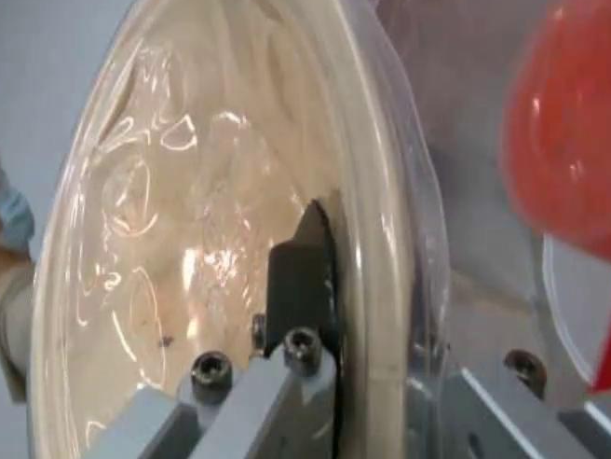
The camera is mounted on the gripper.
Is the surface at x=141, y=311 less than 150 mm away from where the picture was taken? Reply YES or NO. NO
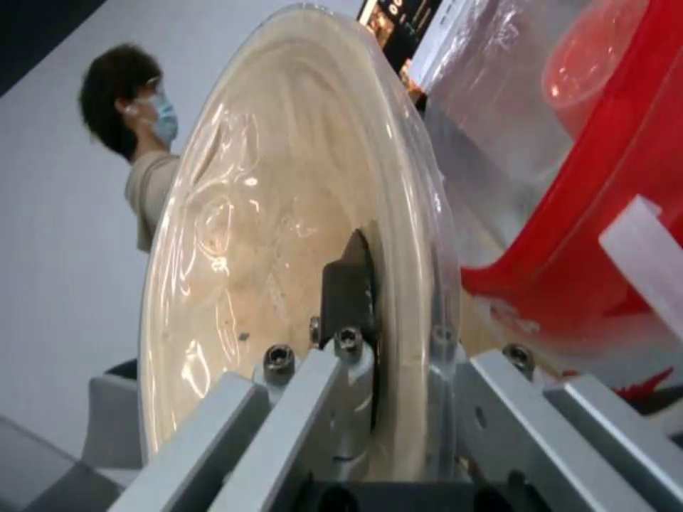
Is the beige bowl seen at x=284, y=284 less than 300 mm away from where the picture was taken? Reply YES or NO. YES
